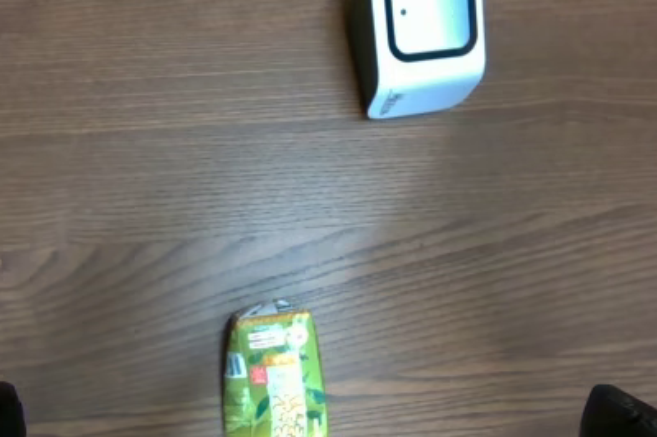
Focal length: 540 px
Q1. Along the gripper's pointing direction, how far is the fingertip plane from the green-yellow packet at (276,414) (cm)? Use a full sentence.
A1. In the pointing direction, the distance still to close between the jaws and the green-yellow packet at (276,414) is 20 centimeters.

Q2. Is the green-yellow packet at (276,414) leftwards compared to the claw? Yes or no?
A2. yes

